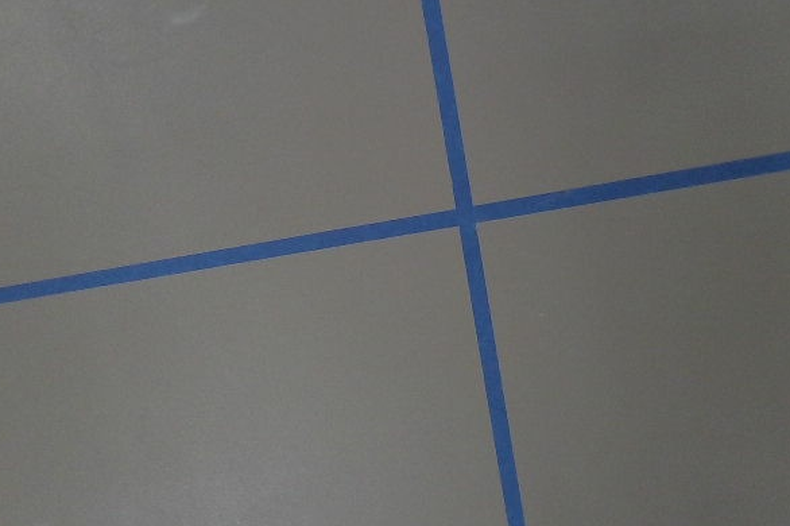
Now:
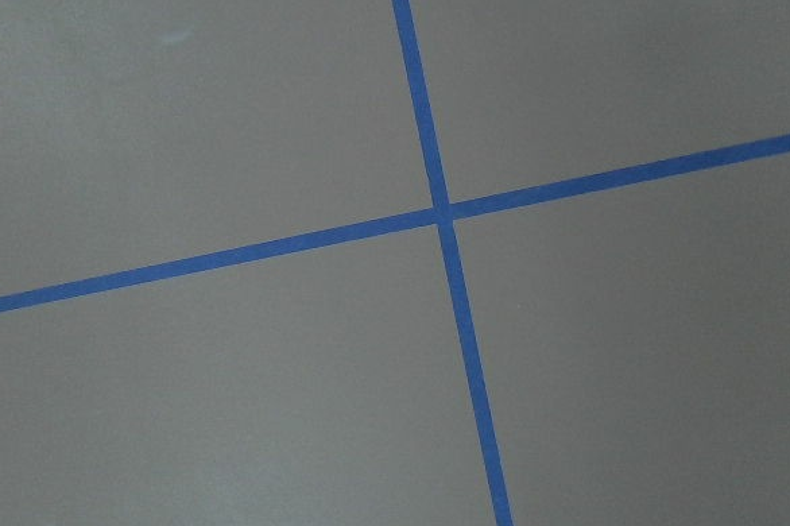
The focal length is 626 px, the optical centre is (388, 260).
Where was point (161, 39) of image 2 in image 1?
[168, 19]
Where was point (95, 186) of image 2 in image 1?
[95, 175]
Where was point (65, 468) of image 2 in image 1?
[60, 469]
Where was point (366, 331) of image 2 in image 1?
[380, 336]
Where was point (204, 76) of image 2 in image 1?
[214, 60]
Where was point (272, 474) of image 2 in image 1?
[278, 480]
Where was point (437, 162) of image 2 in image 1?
[461, 161]
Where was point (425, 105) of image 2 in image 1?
[450, 100]
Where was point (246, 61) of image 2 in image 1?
[259, 46]
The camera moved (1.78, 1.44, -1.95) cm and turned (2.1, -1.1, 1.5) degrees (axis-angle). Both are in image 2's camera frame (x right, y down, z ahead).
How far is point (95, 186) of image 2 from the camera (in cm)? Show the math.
Match in image 1: (95, 175)
Lens distortion: small
With the camera's turn undone = (95, 175) rotated by (-2.1, 1.1, -1.5) degrees = (109, 206)
Parallax in y = 206 − 186 = 20 px
Pixels from centre = 206 − 260 = -54 px
Depth = (focal length × move down − pixels from centre × move ahead) / parallax = (626 × 1.44 − (-54) × (-1.95)) / 20 = (901.44 − 105.3) / 20 = 796.14 / 20 = 39.8 cm
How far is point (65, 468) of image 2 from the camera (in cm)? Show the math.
Match in image 1: (60, 469)
Lens distortion: small
With the camera's turn undone = (60, 469) rotated by (-2.1, 1.1, -1.5) degrees = (77, 501)
Parallax in y = 501 − 468 = 33 px
Pixels from centre = 501 − 260 = 241 px
Depth = (focal length × move down − pixels from centre × move ahead) / parallax = (626 × 1.44 − 241 × (-1.95)) / 33 = (901.44 − (-469.95)) / 33 = 1371.39 / 33 = 41.6 cm
